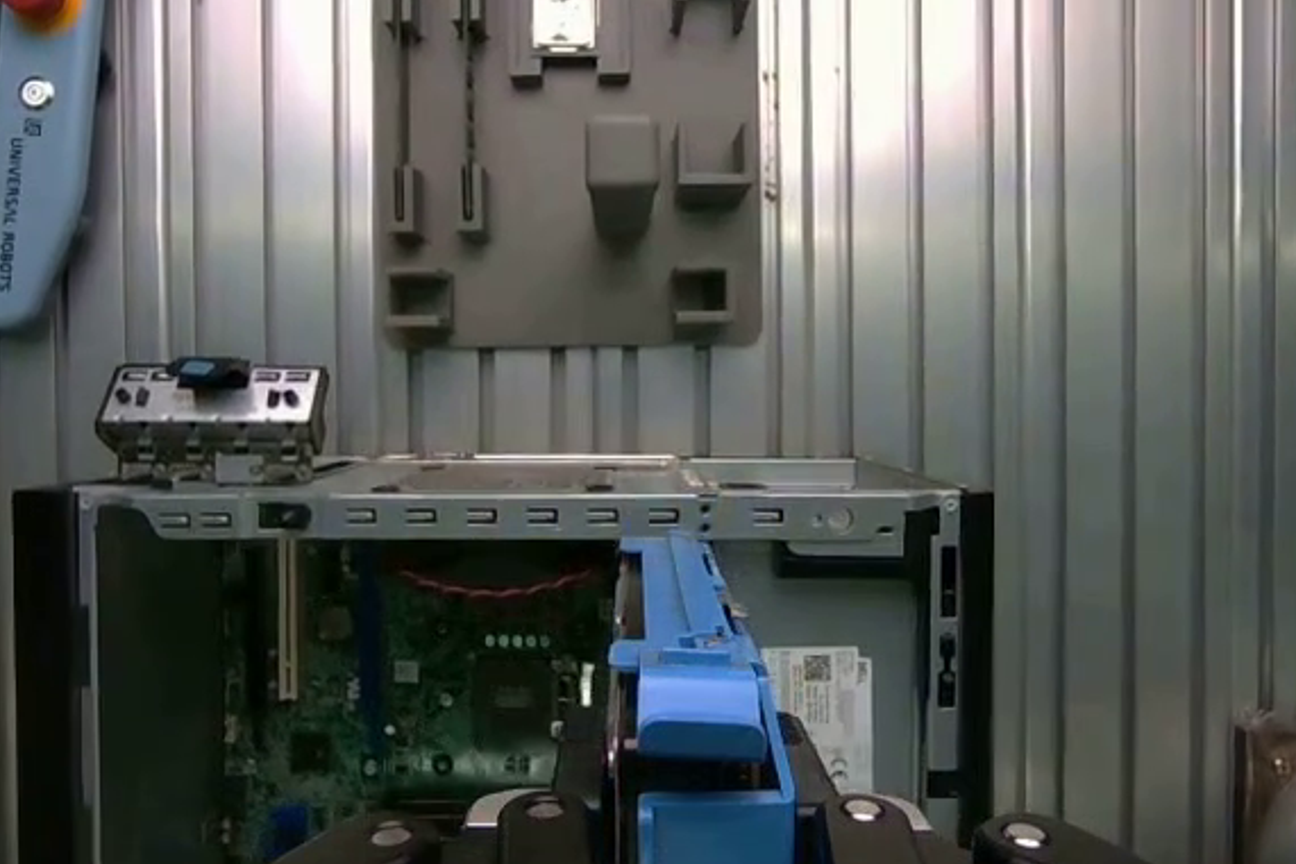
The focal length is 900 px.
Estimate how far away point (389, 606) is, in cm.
48.2
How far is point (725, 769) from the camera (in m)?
0.126
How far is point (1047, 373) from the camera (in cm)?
50.3
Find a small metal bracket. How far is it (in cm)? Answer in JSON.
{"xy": [214, 413], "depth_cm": 36.5}
